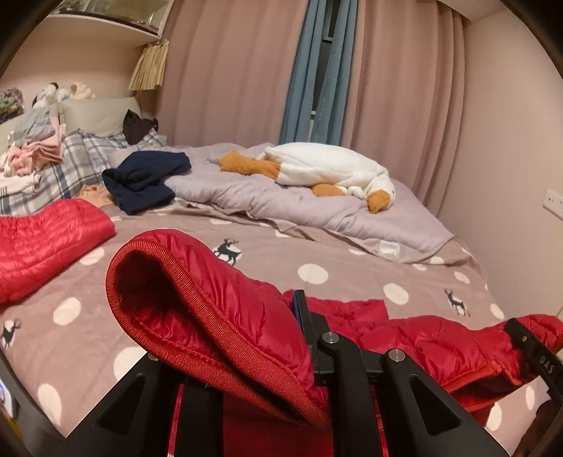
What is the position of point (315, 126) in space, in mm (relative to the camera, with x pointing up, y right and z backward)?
(757, 223, -1272)

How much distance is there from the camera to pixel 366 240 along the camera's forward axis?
0.612 m

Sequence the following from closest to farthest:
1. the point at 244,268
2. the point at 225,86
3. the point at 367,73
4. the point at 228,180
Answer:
1. the point at 244,268
2. the point at 228,180
3. the point at 367,73
4. the point at 225,86

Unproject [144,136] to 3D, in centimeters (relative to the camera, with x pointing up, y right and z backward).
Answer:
(66.4, -86.0, -105.6)

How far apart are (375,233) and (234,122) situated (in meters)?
1.226

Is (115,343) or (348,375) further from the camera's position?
(115,343)

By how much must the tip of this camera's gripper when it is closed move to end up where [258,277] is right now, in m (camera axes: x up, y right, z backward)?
(-0.038, -0.046, -0.309)

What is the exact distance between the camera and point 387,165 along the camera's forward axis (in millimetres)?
1286

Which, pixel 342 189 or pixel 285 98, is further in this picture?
pixel 285 98

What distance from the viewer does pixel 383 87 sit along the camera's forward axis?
1.037 meters

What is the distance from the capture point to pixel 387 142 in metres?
1.214

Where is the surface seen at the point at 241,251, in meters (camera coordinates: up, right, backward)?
(-0.024, -0.094, -0.505)

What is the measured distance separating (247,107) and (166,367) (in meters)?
1.544

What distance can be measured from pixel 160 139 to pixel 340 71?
4.139 ft

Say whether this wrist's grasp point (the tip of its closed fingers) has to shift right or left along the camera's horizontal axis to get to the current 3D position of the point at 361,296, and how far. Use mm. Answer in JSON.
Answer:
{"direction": "right", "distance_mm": 170}

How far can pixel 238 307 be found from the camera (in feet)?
0.224

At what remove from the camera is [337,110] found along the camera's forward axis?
1.164 metres

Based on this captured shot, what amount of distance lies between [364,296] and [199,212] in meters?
0.512

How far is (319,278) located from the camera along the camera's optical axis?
46.4 cm

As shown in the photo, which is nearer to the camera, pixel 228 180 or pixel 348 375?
pixel 348 375

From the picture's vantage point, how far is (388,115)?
44.35 inches

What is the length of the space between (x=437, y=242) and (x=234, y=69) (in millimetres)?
1562

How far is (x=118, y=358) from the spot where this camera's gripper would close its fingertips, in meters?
0.272

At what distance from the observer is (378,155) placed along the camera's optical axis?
1.268 metres

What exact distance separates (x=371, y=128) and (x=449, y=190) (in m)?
0.767

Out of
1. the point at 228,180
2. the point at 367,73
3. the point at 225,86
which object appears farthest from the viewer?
the point at 225,86

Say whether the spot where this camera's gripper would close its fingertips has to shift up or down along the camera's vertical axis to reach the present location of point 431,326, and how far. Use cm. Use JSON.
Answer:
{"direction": "down", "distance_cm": 3.5}
